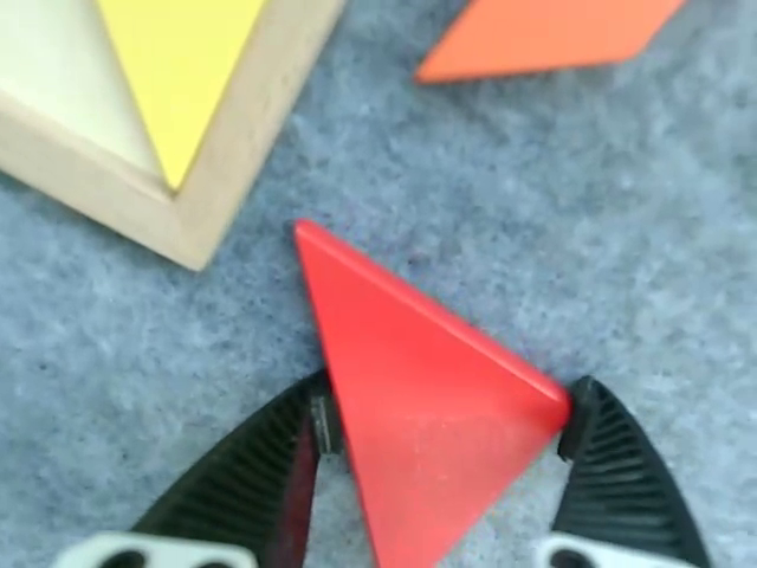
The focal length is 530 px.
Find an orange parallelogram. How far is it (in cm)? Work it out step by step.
Pixel: (543, 37)
Opposite edges: (435, 43), (668, 18)
Size in the image = √((668 − 435)² + (43 − 18)²) = 234 px
Real size ≈ 3.6 cm
Distance = focal length × real size ÷ size in the image = 530 × 3.6 ÷ 234 = 8.2 cm
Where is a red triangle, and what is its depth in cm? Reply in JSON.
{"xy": [427, 401], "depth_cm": 10.5}
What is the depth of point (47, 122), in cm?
9.2
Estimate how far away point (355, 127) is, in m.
0.10
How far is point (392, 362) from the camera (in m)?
0.10
